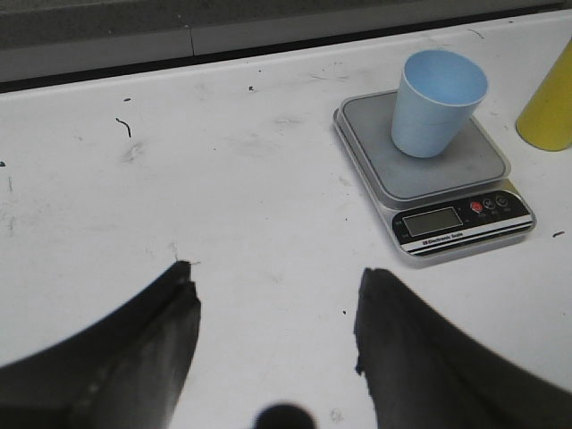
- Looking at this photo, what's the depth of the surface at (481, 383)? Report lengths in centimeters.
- around 6.8 cm
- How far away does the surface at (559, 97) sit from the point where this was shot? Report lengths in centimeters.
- around 46.9 cm
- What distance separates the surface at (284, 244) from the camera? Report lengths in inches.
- around 16.5 in
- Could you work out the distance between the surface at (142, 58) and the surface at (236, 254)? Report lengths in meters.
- around 0.293 m
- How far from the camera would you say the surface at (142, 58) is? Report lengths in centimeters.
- around 54.5 cm
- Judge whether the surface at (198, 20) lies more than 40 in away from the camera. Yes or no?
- no
